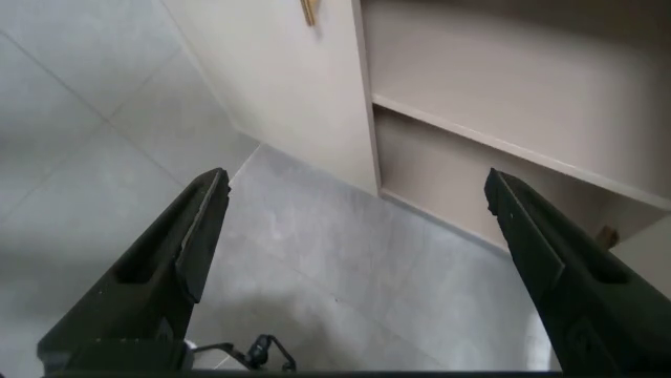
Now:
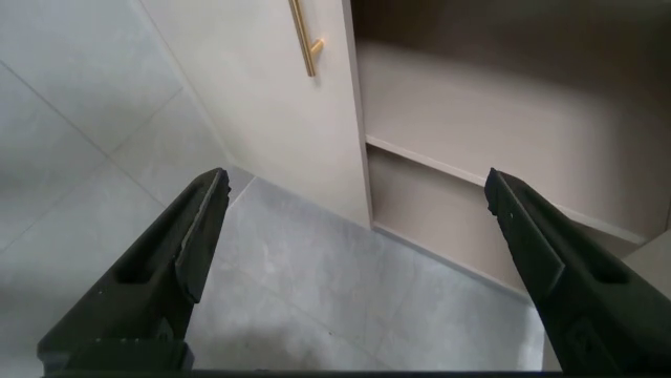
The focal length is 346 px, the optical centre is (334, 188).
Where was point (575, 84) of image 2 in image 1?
[607, 35]
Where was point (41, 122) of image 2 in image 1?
[33, 83]
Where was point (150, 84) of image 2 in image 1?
[146, 43]
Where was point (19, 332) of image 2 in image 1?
[33, 294]
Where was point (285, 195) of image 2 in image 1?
[292, 162]
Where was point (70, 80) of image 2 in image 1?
[60, 37]
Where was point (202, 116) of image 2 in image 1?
[203, 78]
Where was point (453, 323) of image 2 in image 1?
[462, 293]
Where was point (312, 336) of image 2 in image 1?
[319, 303]
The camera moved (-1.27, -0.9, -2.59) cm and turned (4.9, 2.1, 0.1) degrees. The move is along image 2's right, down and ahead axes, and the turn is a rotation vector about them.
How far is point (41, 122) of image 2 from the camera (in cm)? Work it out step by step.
Same point in image 1: (33, 83)
Lens distortion: small
Without the rotation = (33, 83) rotated by (-4.9, -2.1, -0.1) degrees = (17, 112)
Disparity in x = 17 - 41 = -24 px
Pixels from centre = 17 - 334 = -317 px
Depth = (focal length × move right - pixels from centre × move ahead) / disparity = (346 × (-1.27) - (-317) × (-2.59)) / (-24) = (-439.42 - 821.03) / (-24) = -1260.45 / (-24) = 52.5 cm
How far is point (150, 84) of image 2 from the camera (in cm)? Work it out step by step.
Same point in image 1: (146, 43)
Lens distortion: small
Without the rotation = (146, 43) rotated by (-4.9, -2.1, -0.1) degrees = (135, 74)
Disparity in x = 135 - 150 = -15 px
Pixels from centre = 135 - 334 = -199 px
Depth = (focal length × move right - pixels from centre × move ahead) / disparity = (346 × (-1.27) - (-199) × (-2.59)) / (-15) = (-439.42 - 515.41) / (-15) = -954.83 / (-15) = 63.7 cm
